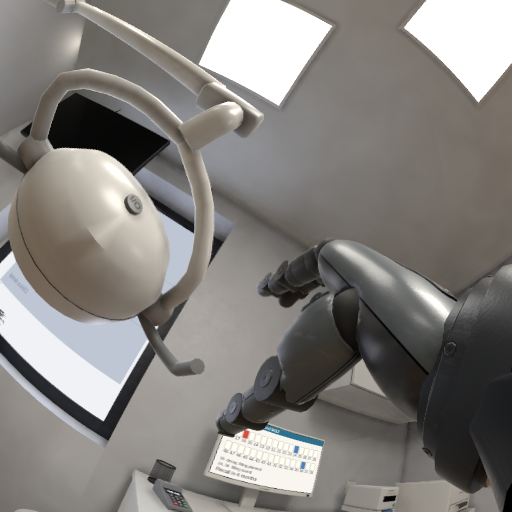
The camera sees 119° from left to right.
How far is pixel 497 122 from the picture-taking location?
29.81 inches

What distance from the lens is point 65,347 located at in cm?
93.5

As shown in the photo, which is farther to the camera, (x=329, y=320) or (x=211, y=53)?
(x=211, y=53)

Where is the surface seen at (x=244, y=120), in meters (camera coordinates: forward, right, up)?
(0.273, -0.014, 0.168)

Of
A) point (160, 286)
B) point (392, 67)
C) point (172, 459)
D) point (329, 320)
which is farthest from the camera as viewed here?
point (392, 67)

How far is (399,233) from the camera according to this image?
149.5 centimetres

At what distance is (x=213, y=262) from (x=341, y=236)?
0.92m

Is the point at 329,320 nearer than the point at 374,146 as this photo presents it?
Yes

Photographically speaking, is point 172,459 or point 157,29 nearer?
point 172,459

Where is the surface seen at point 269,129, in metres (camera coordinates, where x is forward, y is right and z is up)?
(1.333, 0.080, 0.754)

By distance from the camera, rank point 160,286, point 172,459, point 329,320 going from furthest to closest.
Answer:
point 172,459 → point 160,286 → point 329,320

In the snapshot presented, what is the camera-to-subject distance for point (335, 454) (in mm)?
1008

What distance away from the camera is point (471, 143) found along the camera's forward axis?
3.025 feet

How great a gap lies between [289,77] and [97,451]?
1.96 m

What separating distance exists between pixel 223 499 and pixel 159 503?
1.551 ft

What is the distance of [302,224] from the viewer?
172.1cm

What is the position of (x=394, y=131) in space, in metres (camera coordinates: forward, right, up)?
(1.091, 0.767, 0.689)

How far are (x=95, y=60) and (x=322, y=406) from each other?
2.88m

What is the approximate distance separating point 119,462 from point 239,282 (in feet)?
3.65

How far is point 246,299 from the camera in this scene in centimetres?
135.5

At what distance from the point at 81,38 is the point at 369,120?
2266 mm

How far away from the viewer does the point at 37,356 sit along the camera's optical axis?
82.1 centimetres

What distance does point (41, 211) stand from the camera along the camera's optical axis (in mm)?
155
